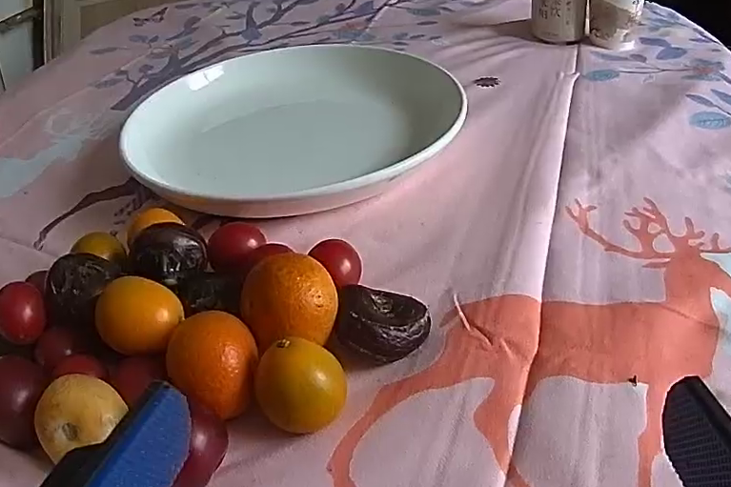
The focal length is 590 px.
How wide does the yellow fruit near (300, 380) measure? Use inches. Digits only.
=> 1.4
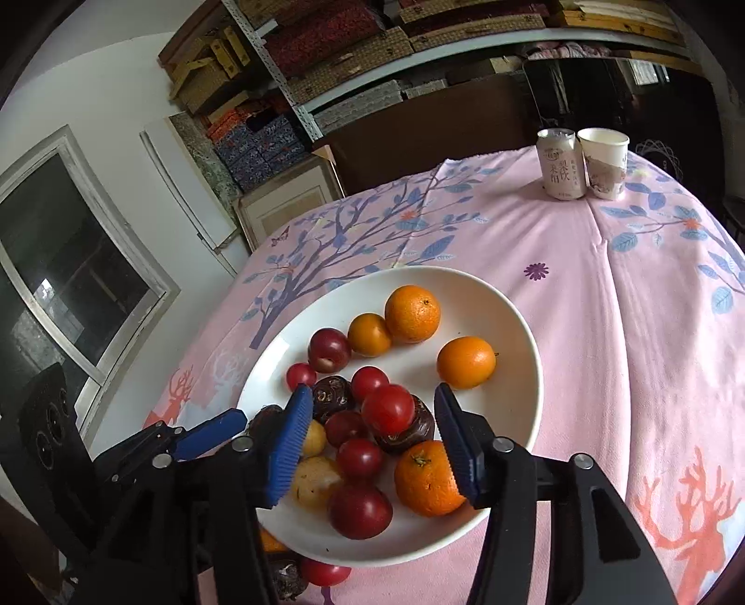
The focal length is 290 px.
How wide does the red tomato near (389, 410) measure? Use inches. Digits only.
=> 1.2
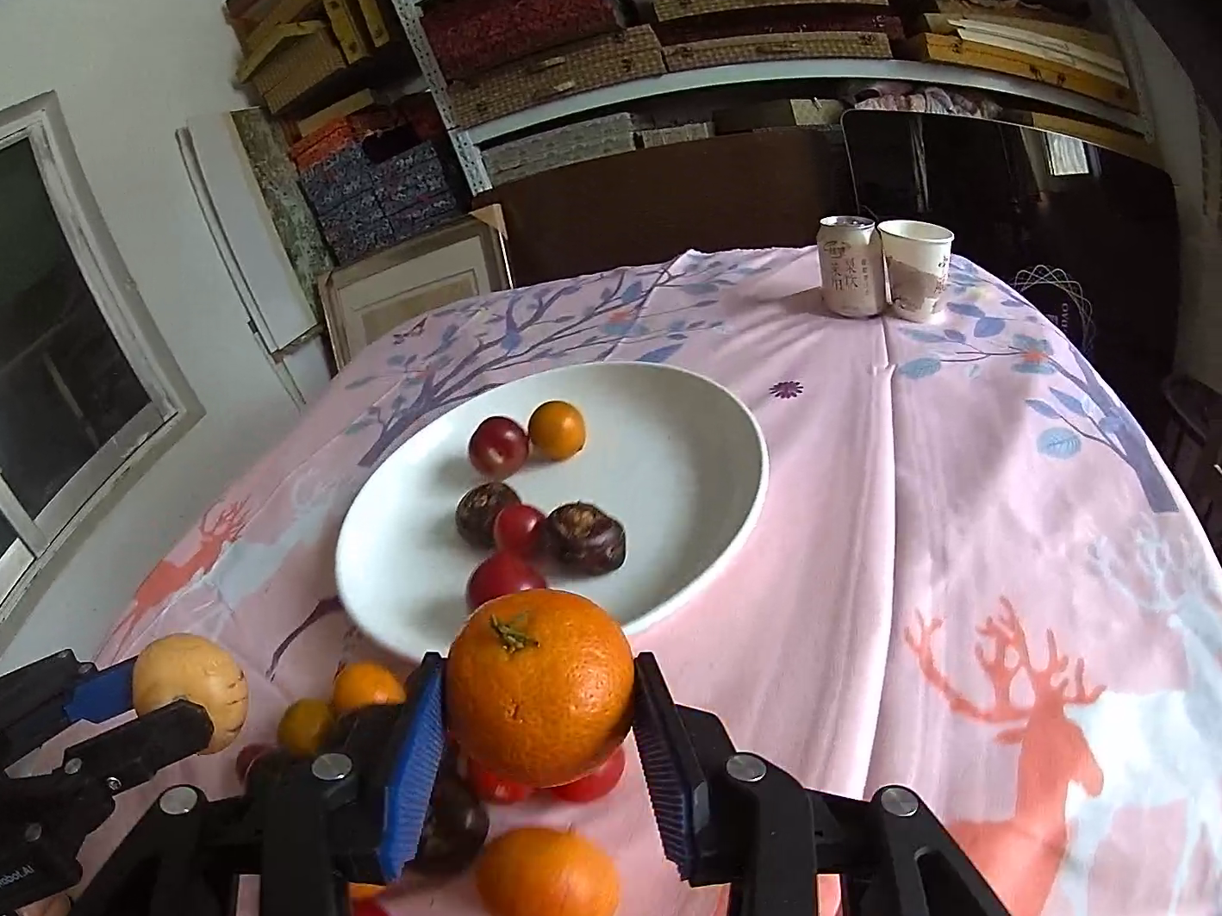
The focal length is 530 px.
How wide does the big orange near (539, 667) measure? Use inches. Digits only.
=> 1.5
